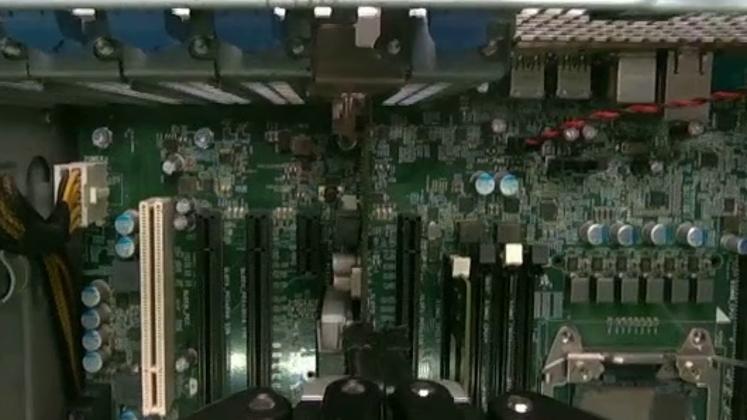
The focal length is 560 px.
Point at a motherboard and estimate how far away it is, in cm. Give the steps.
Location: (543, 255)
Edges: (85, 259), (738, 279)
Apparent size = √((738 − 85)² + (279 − 259)²) = 653 px
Actual size ≈ 27.4 cm
Distance = focal length × actual size ÷ apparent size = 560 × 27.4 ÷ 653 = 23.5 cm
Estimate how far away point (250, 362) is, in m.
0.231
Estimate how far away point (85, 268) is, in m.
0.230
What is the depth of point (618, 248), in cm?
22.9
